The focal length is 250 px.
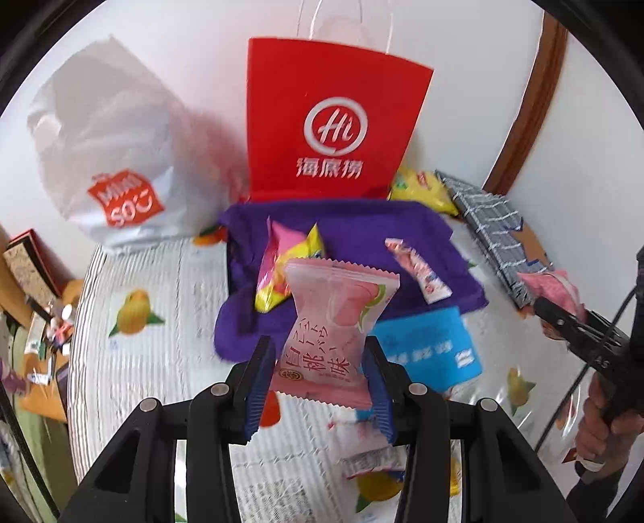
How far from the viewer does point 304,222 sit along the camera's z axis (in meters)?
0.37

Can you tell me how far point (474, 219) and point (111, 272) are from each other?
633mm

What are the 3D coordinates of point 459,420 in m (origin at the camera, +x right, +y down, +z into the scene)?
(0.046, 0.046, 0.061)

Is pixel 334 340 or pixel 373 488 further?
pixel 373 488

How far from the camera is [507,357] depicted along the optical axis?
0.928 ft

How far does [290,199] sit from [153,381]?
0.31 metres

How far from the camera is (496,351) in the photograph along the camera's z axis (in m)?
0.29

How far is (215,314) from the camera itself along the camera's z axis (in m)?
0.27

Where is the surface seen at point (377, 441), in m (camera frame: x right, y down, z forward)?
(0.055, 0.148, 0.187)

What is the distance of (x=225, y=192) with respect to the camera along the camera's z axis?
0.33 meters

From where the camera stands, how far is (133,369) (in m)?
0.21

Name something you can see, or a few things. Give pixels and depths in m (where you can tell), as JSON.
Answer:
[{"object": "blue tissue pack", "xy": [426, 350], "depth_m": 0.214}, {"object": "pale pink peach-flavour snack packet", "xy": [333, 322], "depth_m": 0.106}, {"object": "red paper bag", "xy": [333, 133], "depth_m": 0.282}, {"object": "white plastic bag", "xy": [105, 169]}, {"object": "yellow-pink snack bag", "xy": [281, 265]}, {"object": "purple towel", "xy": [362, 237], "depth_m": 0.374}]

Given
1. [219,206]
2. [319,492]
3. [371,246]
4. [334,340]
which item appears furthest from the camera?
[371,246]

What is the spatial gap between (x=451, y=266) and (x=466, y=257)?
0.09m

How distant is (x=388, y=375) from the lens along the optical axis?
0.08 meters

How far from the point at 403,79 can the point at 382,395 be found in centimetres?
33.4

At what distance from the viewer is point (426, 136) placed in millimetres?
439

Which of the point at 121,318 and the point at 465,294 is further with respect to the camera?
the point at 465,294
